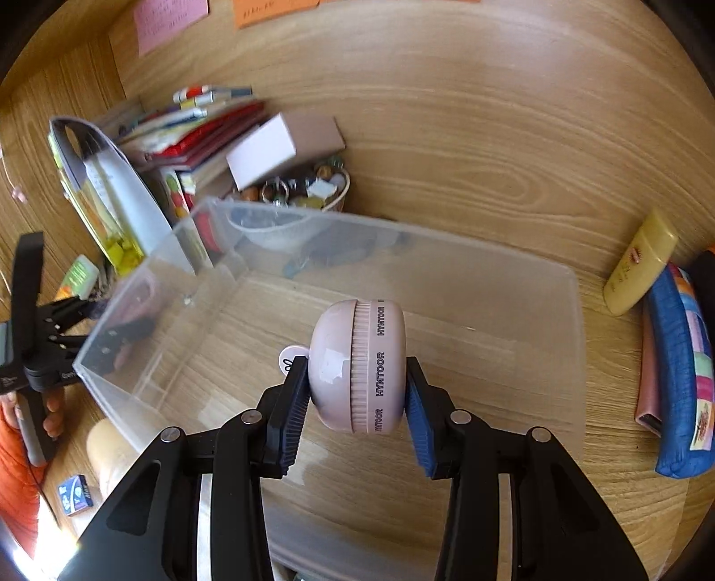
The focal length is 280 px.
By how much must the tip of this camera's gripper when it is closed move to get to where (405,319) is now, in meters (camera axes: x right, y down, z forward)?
(0.036, -0.021, 0.064)

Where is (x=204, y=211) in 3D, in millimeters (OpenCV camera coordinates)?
(-114, -66, 184)

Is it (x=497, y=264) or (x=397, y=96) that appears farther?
(x=397, y=96)

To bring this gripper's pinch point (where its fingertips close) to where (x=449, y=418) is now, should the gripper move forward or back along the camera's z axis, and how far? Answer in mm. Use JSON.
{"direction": "back", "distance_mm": 55}

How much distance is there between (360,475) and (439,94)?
0.260 meters

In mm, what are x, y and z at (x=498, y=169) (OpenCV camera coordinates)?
(118, -103, 183)

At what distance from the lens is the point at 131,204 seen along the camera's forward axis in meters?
0.202

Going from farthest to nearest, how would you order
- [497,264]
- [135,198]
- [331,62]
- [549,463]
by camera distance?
[135,198], [331,62], [497,264], [549,463]

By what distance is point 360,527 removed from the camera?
113 mm

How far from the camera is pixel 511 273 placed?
0.132 m

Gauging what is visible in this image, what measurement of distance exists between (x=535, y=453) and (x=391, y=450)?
0.101m

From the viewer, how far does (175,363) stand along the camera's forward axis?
18.7 centimetres

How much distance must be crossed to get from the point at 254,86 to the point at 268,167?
115 mm

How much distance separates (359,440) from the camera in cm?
14.6

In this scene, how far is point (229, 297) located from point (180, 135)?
5.58 inches

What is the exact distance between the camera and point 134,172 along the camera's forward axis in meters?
0.148

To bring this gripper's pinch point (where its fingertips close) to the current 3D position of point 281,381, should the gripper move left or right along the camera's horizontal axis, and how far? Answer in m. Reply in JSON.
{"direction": "left", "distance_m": 0.048}

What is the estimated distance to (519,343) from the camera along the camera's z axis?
0.167m

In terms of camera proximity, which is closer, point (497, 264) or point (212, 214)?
point (497, 264)

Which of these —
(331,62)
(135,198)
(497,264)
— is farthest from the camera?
(135,198)

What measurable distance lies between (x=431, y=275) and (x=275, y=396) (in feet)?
0.369

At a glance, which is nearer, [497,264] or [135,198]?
[497,264]

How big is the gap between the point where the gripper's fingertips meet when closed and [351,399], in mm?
33

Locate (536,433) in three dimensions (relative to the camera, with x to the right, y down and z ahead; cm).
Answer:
(5.4, 4.0, 6.1)

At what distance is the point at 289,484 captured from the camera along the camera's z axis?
0.132 m

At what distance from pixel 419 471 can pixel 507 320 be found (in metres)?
0.108

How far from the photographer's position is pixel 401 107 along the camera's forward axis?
0.178 metres
